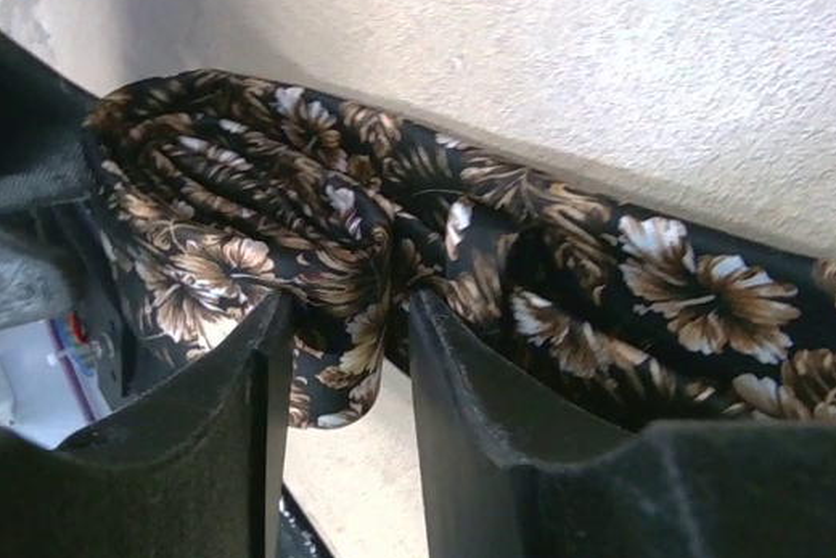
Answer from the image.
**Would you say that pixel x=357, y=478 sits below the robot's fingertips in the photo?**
Yes.

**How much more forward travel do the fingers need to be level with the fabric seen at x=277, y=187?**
2.7 cm.

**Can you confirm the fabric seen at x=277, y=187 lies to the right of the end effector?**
No.

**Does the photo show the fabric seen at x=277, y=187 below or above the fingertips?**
Above.

